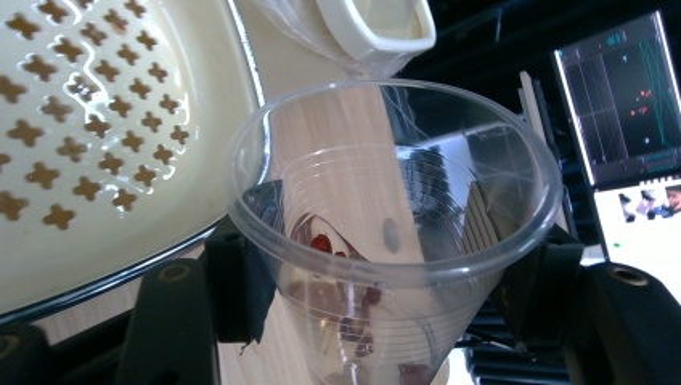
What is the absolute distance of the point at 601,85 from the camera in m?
1.493

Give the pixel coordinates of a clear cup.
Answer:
(394, 233)

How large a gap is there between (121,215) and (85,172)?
0.056ft

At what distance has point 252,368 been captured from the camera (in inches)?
10.29

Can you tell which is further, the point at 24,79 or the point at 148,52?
the point at 148,52

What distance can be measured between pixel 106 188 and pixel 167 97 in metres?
0.044

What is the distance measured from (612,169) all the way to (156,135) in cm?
186.7

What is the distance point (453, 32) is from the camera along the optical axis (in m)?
1.448

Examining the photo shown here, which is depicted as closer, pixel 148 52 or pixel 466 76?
pixel 148 52

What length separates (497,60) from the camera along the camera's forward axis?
187.4 cm

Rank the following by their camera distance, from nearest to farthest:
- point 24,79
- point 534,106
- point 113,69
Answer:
point 24,79 < point 113,69 < point 534,106

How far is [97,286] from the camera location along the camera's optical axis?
7.7 cm

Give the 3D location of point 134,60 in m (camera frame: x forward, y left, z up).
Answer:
(0.129, 0.077, 0.049)

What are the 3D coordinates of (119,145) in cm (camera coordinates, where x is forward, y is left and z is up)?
(12.0, 7.6, 1.6)

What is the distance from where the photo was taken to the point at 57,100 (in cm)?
10.7

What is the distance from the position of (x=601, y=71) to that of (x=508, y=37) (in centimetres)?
50.4

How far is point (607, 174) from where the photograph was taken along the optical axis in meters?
1.521

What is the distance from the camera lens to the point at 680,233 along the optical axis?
4.626 ft
